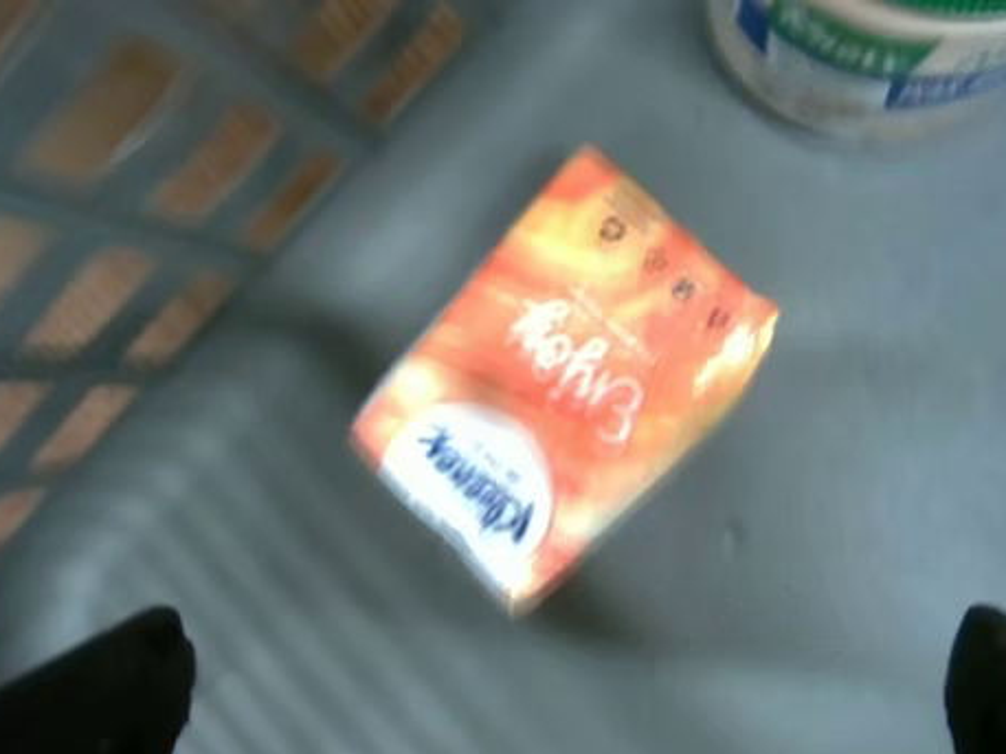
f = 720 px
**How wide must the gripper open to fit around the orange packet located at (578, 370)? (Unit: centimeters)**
About 5.4 centimeters

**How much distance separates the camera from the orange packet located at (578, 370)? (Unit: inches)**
About 5.5 inches

